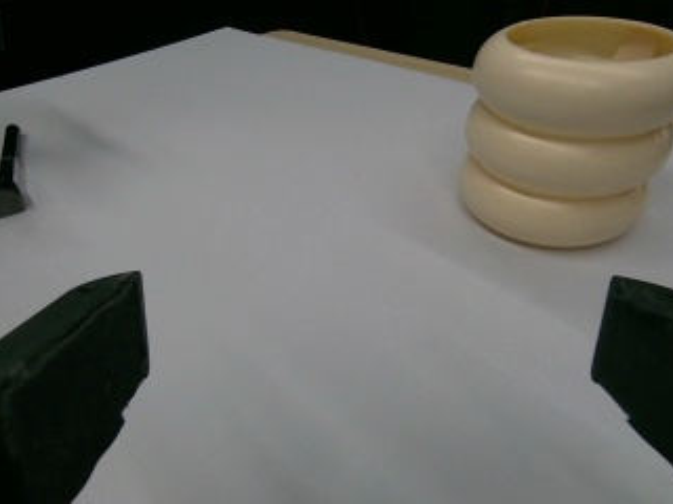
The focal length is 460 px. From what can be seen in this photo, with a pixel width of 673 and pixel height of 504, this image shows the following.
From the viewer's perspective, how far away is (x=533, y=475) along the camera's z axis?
0.164 meters

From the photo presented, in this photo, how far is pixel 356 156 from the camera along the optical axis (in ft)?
1.138

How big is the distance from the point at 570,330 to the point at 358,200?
146mm

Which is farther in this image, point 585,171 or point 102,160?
point 102,160

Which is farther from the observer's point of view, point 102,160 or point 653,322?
point 102,160

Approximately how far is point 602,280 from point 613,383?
0.562ft

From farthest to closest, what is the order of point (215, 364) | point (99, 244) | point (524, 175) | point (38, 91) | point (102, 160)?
point (38, 91), point (102, 160), point (99, 244), point (524, 175), point (215, 364)

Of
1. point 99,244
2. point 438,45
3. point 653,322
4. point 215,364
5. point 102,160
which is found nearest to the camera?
point 653,322

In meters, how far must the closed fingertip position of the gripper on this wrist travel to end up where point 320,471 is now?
0.092

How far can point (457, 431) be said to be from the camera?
0.178 m

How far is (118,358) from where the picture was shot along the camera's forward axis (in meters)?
0.076

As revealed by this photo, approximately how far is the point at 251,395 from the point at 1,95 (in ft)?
1.642

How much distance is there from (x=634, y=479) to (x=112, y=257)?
271 millimetres

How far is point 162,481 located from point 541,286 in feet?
0.637

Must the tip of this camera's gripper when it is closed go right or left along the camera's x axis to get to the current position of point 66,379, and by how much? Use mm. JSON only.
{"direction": "left", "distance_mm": 43}

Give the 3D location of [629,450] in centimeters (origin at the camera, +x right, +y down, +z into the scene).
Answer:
(10.7, 7.3, 16.9)

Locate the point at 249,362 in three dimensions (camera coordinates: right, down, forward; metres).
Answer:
(-0.040, 0.050, 0.206)

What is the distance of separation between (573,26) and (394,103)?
0.180m

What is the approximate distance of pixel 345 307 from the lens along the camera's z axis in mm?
230

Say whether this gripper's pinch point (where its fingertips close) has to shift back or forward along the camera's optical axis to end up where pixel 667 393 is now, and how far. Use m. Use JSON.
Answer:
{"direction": "back", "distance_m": 0.036}

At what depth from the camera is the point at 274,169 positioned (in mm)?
338

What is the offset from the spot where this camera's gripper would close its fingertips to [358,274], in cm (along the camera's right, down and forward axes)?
(0.6, 0.3, 13.5)

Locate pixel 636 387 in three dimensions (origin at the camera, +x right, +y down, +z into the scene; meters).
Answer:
(0.054, 0.024, 0.083)

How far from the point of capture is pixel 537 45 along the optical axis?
0.864ft

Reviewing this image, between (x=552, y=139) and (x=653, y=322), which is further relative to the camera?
(x=552, y=139)

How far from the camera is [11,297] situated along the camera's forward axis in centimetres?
24.5

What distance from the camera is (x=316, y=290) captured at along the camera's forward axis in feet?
0.784
